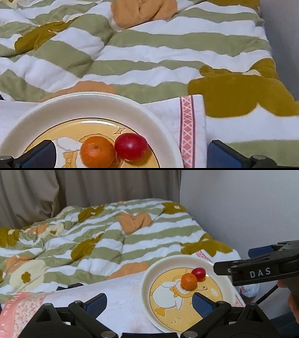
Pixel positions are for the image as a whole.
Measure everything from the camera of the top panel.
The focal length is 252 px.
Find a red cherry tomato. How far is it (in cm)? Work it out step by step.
Pixel: (130, 146)
Opposite edges: (116, 139), (145, 154)
Apparent span = sqrt((145 - 116)**2 + (154 - 139)**2) = 33 px
Real span ~ 3.3 cm
Distance from the camera = focal length * real span / apparent span = 252 * 3.3 / 33 = 25.2 cm
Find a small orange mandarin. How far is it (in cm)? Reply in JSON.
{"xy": [96, 152], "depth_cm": 24.0}
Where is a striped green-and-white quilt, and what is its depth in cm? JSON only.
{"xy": [92, 38], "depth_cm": 69.3}
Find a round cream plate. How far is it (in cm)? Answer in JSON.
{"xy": [170, 146], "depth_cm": 23.8}
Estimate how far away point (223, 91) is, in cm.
44.7
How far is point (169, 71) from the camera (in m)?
0.553
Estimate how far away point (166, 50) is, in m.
0.675
